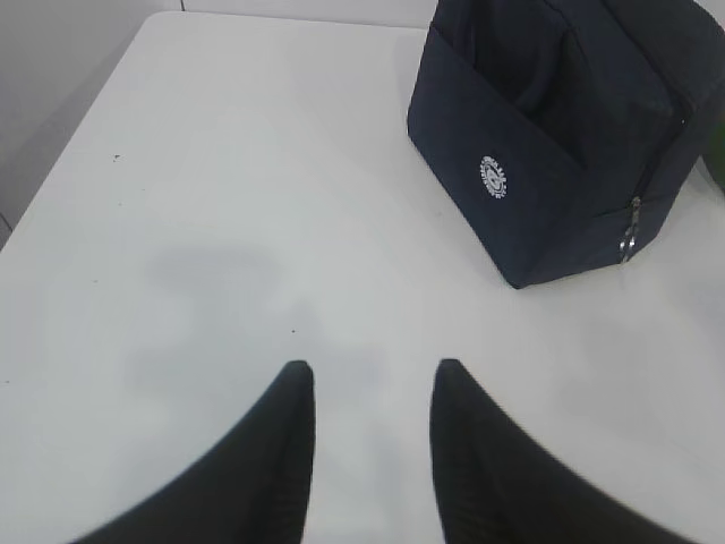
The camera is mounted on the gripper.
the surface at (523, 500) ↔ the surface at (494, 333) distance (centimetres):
28.1
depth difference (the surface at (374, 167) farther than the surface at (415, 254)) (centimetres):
6.0
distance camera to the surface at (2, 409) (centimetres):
28.8
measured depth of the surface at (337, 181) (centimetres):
42.7
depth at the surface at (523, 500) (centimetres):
7.0
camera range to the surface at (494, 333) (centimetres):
34.3
